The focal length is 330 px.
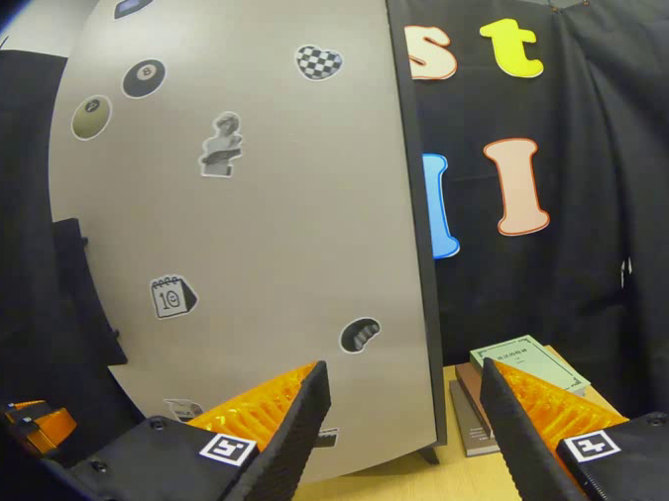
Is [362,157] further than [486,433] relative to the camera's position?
No

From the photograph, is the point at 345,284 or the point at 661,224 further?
the point at 661,224

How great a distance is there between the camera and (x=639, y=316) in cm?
53.5

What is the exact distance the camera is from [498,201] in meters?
0.757

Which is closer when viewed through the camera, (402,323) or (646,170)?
(402,323)

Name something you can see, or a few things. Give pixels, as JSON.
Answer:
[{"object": "sticker-covered door", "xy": [242, 199]}]

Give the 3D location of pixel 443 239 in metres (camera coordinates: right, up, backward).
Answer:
(0.275, 0.032, -0.768)

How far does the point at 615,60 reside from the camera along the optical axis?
47.6cm

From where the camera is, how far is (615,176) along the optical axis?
59.4 cm

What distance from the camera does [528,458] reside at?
6.5 centimetres

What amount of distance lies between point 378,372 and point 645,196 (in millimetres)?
823

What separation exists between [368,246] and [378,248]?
0.033 ft

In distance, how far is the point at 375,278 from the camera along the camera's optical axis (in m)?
0.299

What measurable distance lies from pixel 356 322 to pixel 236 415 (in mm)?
211

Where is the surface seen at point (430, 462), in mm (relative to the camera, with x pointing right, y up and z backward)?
(145, -444, -437)

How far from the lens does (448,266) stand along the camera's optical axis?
0.791 m

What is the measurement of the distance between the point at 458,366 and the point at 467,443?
0.242m

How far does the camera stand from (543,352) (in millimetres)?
552
